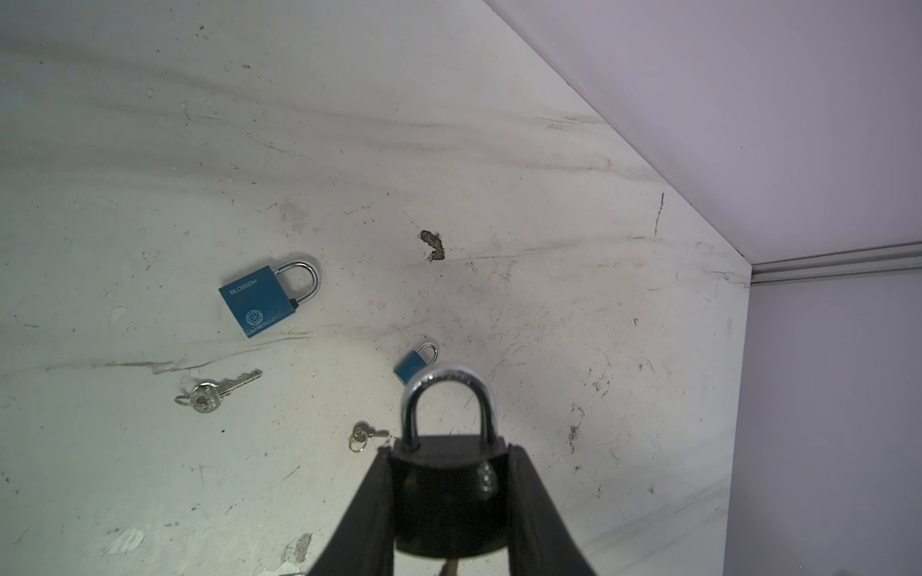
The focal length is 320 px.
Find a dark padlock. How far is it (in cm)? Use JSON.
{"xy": [446, 471], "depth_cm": 8.4}
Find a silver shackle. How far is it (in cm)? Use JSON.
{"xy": [424, 378], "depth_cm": 9.9}
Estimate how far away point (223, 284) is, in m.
0.233
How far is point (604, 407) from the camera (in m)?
0.393
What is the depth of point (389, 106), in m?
0.305
